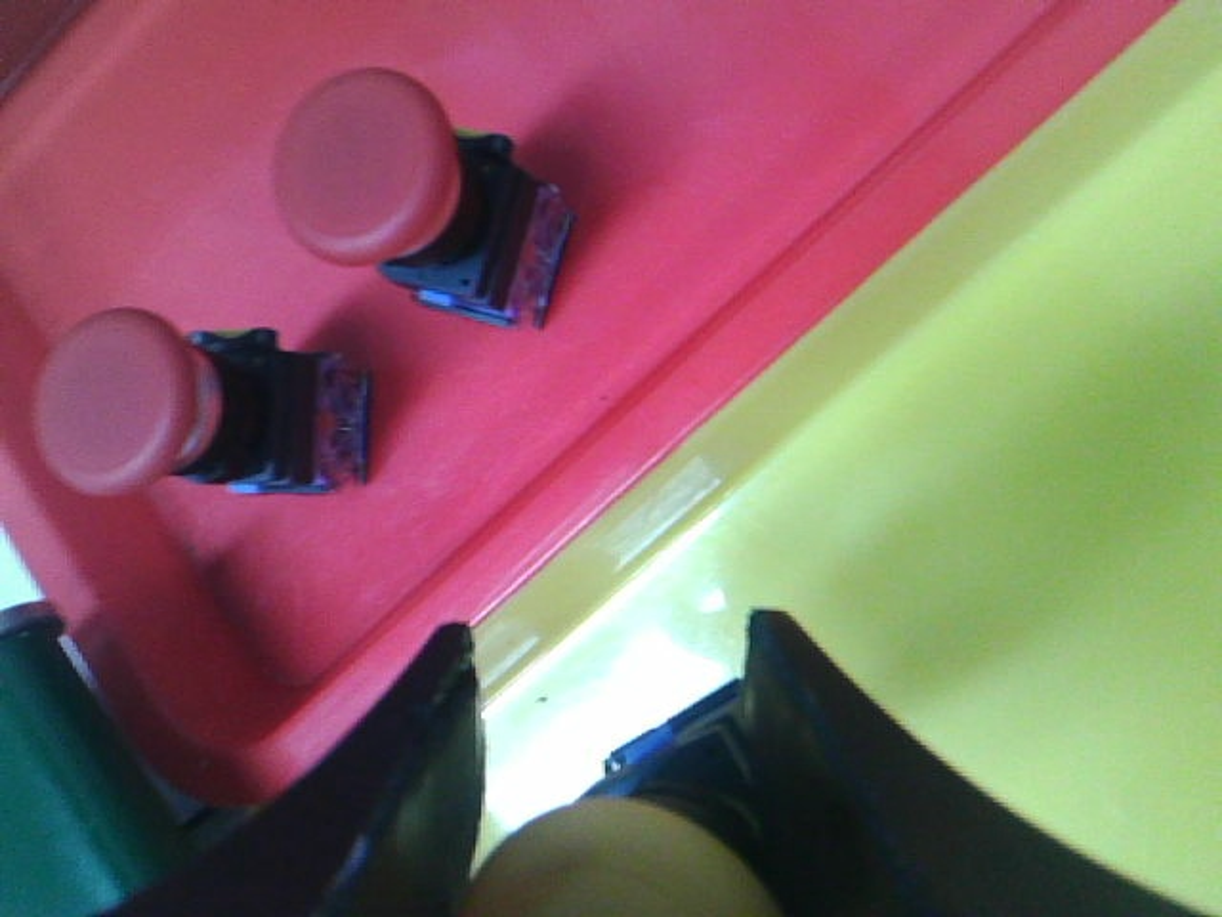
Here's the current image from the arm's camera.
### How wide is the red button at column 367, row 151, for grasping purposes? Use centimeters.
3.7 cm

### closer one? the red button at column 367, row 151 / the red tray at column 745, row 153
the red button

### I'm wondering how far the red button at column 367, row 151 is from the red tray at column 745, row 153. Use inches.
3.9 in

